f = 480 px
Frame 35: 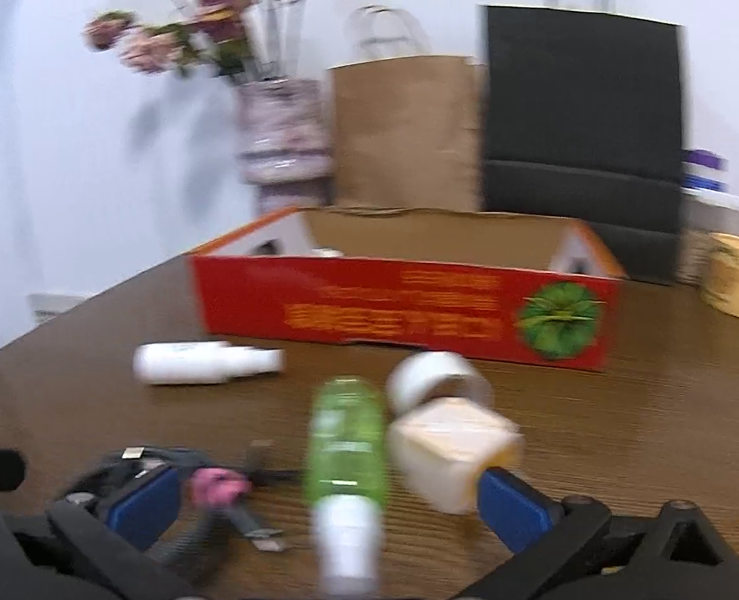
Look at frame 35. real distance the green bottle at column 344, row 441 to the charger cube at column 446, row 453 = 46 mm
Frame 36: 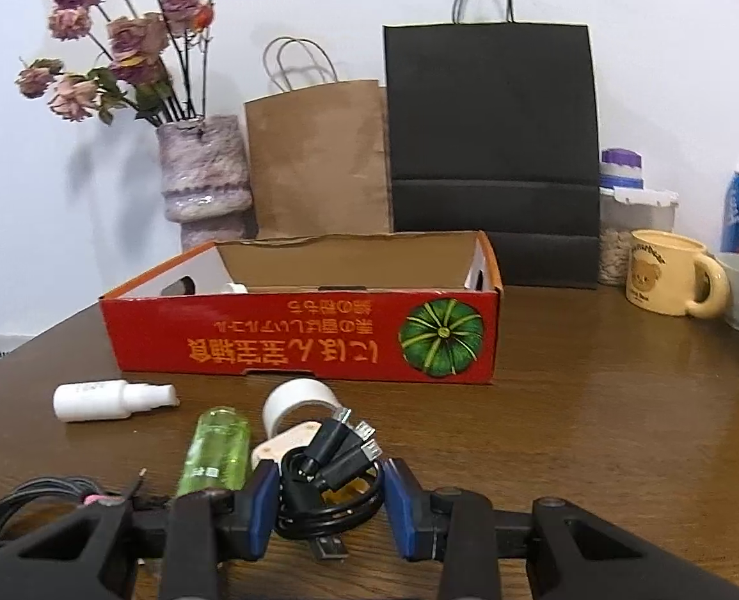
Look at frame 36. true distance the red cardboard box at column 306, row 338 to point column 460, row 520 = 271 mm
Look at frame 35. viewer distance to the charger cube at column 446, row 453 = 192 mm
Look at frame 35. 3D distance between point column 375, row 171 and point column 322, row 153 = 79 mm
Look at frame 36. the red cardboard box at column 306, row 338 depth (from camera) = 345 mm
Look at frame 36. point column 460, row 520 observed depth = 82 mm
